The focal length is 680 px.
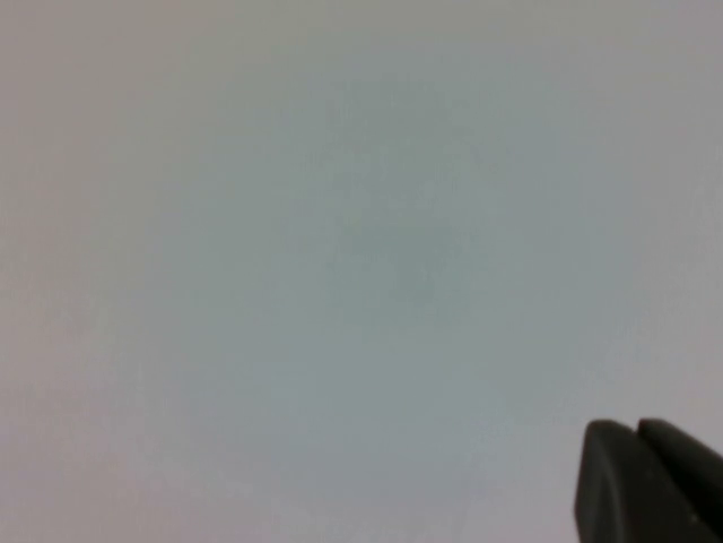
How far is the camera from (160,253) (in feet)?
1.132

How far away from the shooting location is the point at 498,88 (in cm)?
32.5

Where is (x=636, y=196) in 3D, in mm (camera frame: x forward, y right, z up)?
(327, 135, 39)

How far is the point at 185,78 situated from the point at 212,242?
8.0cm

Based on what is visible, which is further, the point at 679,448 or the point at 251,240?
the point at 251,240

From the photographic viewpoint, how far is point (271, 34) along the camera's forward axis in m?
0.329

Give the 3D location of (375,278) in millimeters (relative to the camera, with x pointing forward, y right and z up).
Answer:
(338, 11, 0)

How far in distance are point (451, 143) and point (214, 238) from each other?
12.6 cm

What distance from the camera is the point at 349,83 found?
32.9cm

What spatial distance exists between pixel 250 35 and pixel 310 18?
0.098 ft

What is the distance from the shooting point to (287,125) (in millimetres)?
333

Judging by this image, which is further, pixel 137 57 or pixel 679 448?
pixel 137 57

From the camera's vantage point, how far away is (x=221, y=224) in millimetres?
341

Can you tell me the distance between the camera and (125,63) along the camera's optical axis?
0.335m

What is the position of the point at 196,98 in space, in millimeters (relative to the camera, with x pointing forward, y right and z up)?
(334, -76, 88)

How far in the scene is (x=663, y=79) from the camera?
0.320m

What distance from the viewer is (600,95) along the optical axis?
0.323 m

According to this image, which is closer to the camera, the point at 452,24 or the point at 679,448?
the point at 679,448

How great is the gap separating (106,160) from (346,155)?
0.119 m

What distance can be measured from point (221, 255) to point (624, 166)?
199 millimetres

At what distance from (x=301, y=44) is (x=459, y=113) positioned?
83 mm
